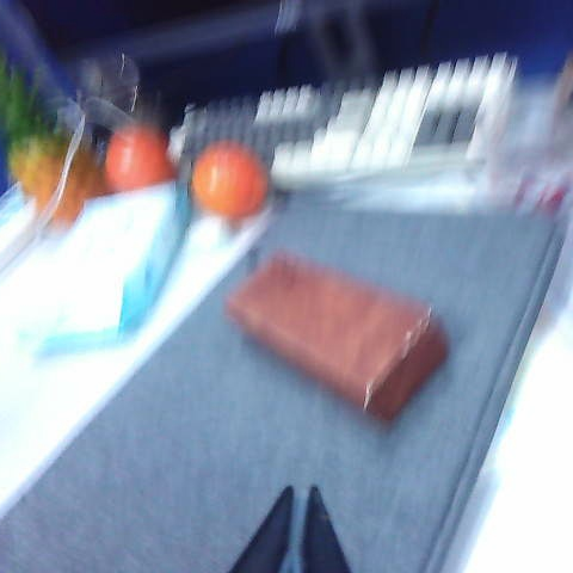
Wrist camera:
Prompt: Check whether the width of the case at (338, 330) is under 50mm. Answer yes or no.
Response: No.

